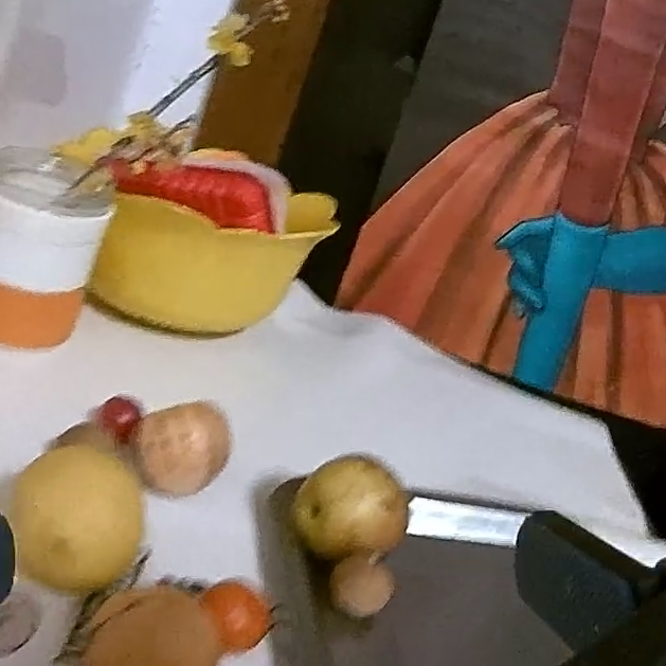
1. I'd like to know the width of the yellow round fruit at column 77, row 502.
Just about 51 mm.
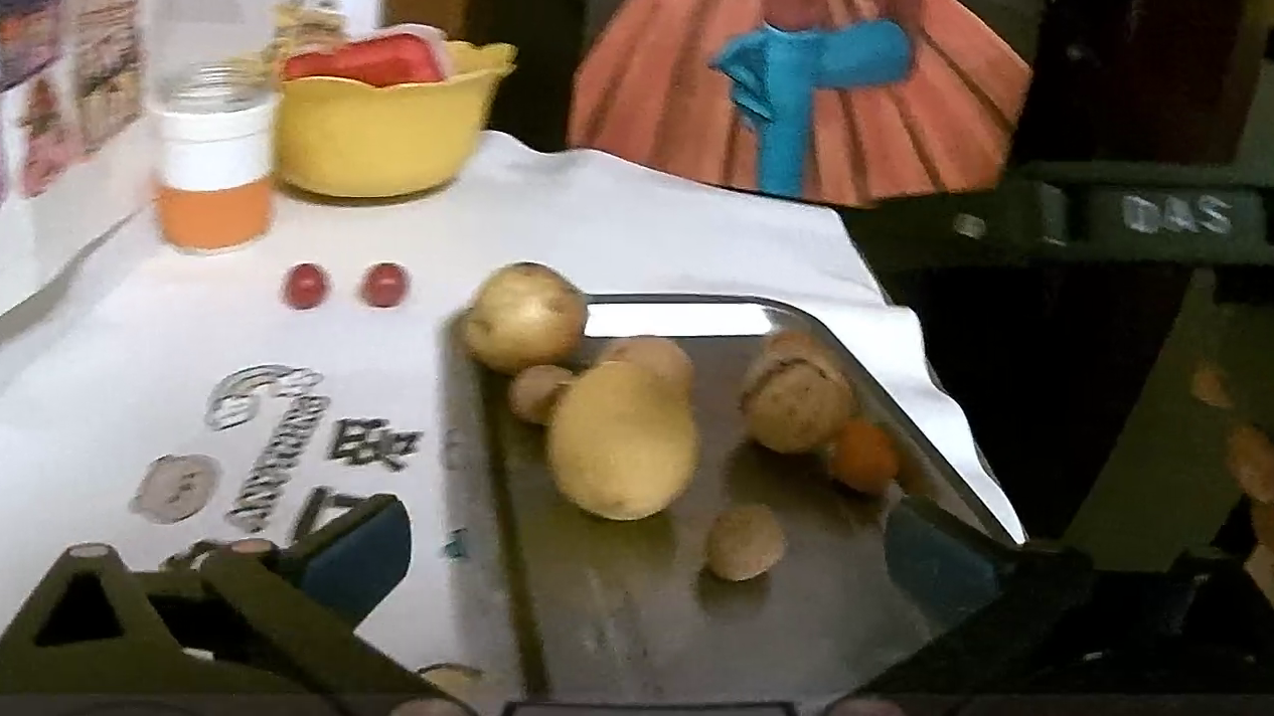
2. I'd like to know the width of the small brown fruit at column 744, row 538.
Just about 27 mm.
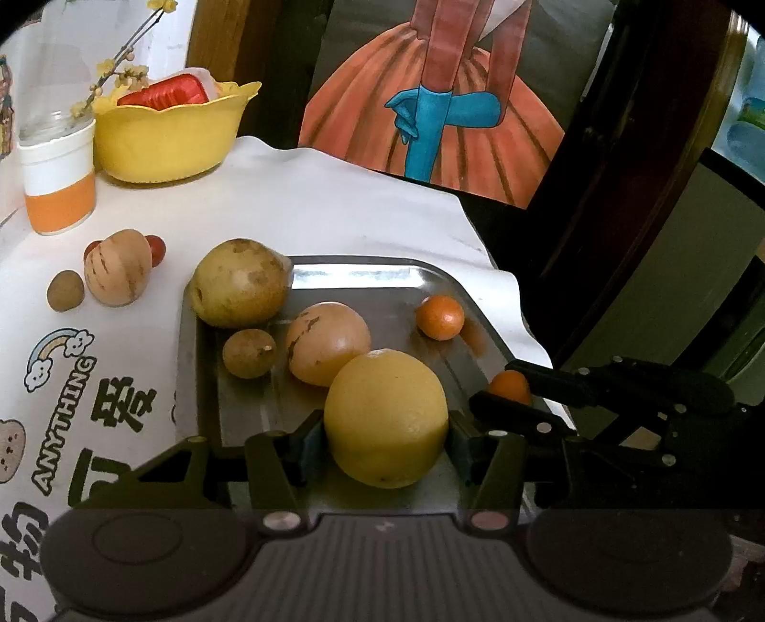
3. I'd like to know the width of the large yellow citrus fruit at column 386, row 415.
Just about 47 mm.
